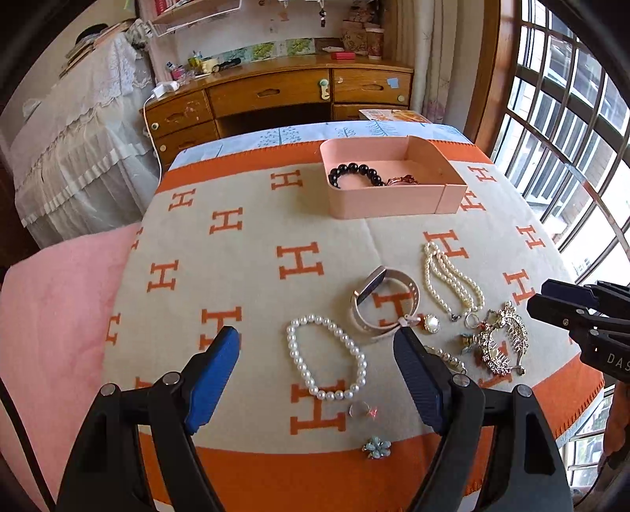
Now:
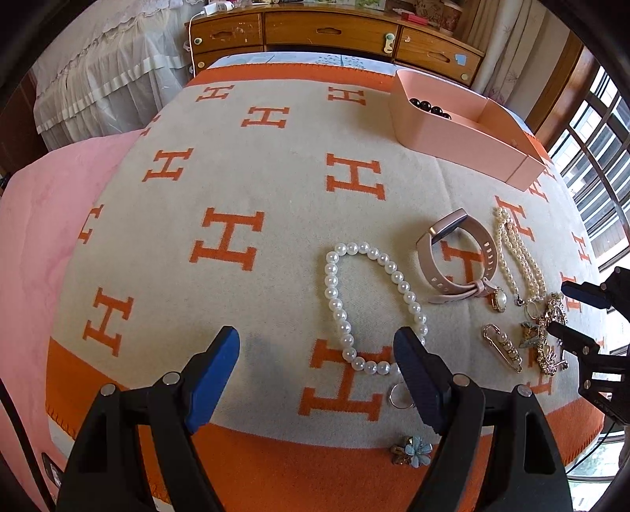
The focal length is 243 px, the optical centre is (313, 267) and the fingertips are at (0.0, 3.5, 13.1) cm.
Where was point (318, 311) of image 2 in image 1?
[288, 367]
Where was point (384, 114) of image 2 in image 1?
[319, 189]
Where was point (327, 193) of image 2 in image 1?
[281, 281]
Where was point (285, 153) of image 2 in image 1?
[246, 253]
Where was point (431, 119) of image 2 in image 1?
[350, 193]
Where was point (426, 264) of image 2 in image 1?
[357, 318]
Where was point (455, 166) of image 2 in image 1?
[383, 219]
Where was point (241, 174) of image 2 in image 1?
[219, 278]
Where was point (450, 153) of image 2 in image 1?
[375, 211]
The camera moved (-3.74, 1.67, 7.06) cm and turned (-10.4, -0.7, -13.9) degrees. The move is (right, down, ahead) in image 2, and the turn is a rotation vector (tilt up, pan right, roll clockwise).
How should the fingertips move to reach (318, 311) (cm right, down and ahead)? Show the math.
Match in image 1: (288, 367)
Lens distortion: too large to triangulate
Depth by eye ≈ 13.9 cm
Right of the camera = (x − centre x) × depth ÷ focal length = (318 − 313) × 13.9 ÷ 243 = 0.3 cm
Down from the camera = (y − centre y) × depth ÷ focal length = (311 − 267) × 13.9 ÷ 243 = 2.5 cm
Offset = (right, down, depth) − fingertips = (0.3, 2.5, 13.9) − (0.0, 3.5, 13.1) = (0.3, -1.0, 0.8) cm
Between the fingers? maybe
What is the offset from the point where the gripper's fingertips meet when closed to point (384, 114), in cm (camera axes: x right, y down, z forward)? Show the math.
Match in image 1: (319, 189)
Lens distortion: too large to triangulate
Depth by eye ≈ 22.6 cm
Right of the camera ≈ 8.0 cm
Down from the camera ≈ -17.2 cm
Offset = (right, down, depth) − fingertips = (8.0, -17.2, 22.6) − (0.0, 3.5, 13.1) = (8.0, -20.7, 9.5) cm
Between the fingers? no
